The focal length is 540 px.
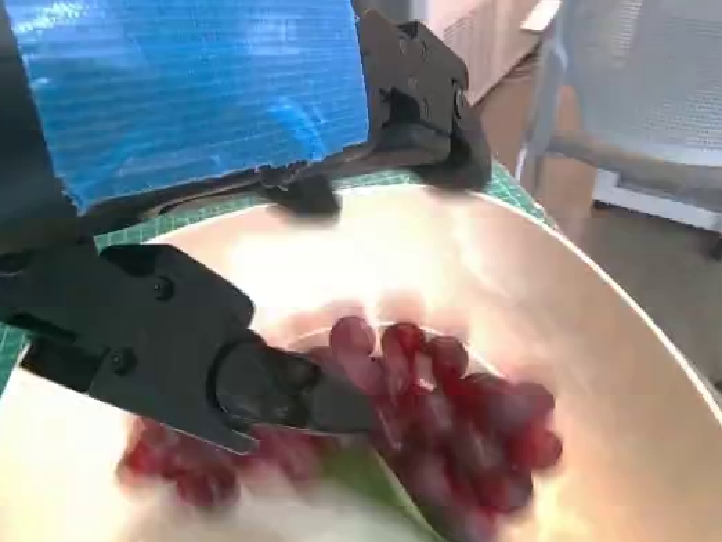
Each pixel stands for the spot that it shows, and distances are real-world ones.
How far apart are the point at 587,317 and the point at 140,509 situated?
19.8 centimetres

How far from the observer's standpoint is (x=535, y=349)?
0.253m

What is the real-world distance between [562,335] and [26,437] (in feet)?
0.709

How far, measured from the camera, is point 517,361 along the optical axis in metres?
0.254

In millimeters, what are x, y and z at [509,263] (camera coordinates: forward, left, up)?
(267, -74, 4)

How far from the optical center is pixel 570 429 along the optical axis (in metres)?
0.223

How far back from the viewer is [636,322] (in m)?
0.213

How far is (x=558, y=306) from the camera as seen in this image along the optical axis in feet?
0.816

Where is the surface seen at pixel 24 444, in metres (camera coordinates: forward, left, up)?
(0.186, 0.115, -0.059)

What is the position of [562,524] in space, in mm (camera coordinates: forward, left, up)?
(196, -74, -93)

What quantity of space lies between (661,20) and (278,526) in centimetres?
85.8

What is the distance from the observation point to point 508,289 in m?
0.268

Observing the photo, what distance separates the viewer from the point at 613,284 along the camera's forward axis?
0.228m

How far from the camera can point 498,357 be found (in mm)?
259

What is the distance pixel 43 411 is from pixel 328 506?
11.1 centimetres

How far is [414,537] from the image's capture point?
199 mm
